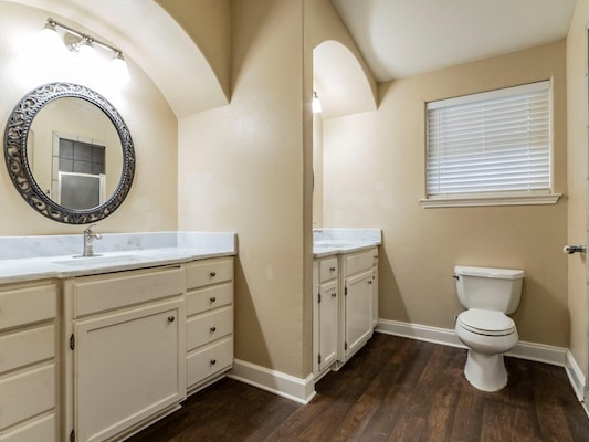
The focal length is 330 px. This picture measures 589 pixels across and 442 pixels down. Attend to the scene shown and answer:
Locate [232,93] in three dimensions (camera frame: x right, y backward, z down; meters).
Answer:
(-0.41, -2.20, -0.85)

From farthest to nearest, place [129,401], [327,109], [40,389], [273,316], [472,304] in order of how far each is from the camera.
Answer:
[327,109]
[472,304]
[273,316]
[129,401]
[40,389]

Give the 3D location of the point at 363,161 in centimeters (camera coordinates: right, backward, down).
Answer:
(64, -302, -55)

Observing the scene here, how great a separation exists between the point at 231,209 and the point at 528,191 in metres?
2.18

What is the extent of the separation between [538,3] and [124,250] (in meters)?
3.06

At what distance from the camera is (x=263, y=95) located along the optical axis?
2.06 m

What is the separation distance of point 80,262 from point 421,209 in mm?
2440

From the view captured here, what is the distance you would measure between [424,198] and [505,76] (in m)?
1.08

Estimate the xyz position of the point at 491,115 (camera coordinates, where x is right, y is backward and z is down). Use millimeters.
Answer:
(1554, -2558, -832)

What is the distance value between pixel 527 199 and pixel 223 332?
233cm

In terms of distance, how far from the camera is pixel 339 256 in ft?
7.34

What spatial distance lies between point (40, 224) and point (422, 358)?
2613 millimetres

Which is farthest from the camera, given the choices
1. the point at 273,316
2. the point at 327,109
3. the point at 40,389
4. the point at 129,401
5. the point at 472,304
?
the point at 327,109

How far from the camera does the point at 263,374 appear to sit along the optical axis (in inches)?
79.6

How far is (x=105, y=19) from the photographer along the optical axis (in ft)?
6.32

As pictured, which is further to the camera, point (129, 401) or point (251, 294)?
point (251, 294)

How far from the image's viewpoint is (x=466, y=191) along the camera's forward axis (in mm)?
2647

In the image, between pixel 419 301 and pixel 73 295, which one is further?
pixel 419 301

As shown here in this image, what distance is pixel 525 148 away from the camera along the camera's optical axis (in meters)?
2.44

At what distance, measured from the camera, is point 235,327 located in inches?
85.4

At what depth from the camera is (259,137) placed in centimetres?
206

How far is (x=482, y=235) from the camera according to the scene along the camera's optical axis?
2514mm

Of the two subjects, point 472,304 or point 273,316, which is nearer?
point 273,316
